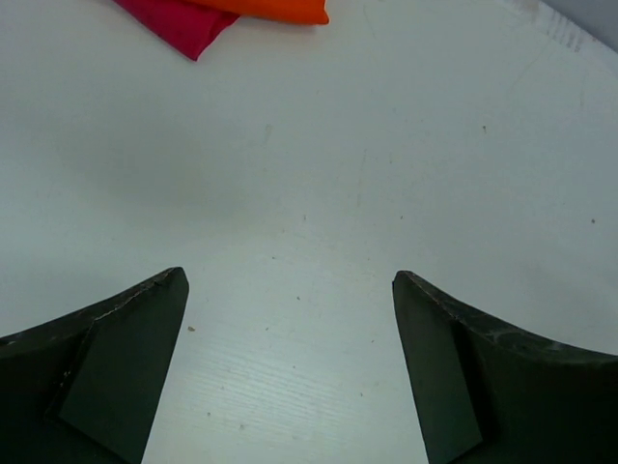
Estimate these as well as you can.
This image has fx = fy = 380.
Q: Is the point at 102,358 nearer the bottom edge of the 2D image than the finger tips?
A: yes
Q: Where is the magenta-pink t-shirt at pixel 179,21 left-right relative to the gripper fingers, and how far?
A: 109 millimeters left
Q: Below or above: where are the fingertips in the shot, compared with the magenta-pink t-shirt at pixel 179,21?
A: below
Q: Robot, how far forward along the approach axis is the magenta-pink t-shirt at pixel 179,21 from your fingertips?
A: about 287 millimeters
